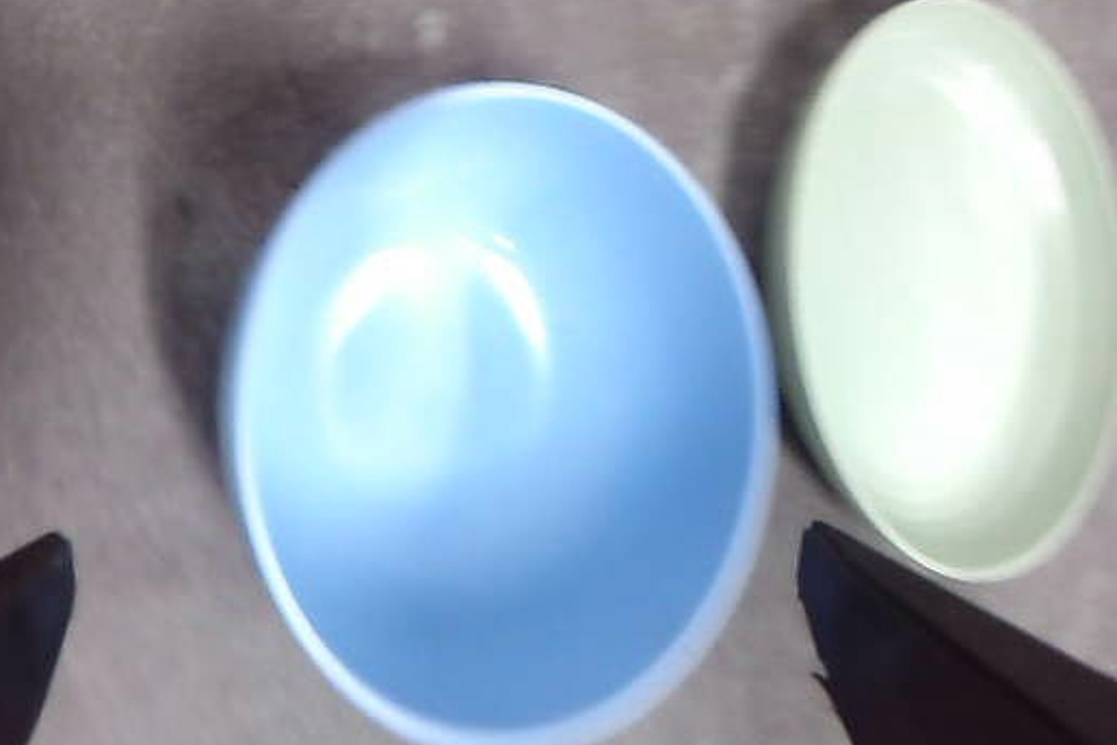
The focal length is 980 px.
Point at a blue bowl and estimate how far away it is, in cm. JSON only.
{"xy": [498, 395], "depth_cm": 25.7}
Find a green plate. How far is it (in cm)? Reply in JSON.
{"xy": [940, 269], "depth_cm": 36.5}
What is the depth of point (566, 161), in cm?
23.4
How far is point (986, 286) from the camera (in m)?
0.380
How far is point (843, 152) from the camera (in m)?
0.337
